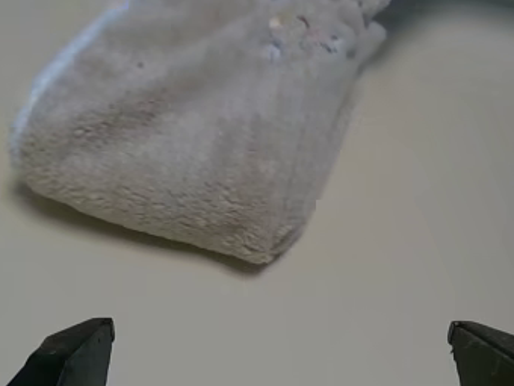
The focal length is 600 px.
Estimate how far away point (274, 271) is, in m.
0.247
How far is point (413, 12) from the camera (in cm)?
40.2
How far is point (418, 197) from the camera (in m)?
0.278
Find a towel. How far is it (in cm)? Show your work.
Position in the image: (189, 120)
Opposite edges: (85, 32), (341, 138)
Size in pixels = sqrt((341 - 85)^2 + (138 - 32)^2) = 277 px
True size: about 13.1 cm
Depth = focal length * true size / size in pixels = 600 * 13.1 / 277 = 28.4 cm
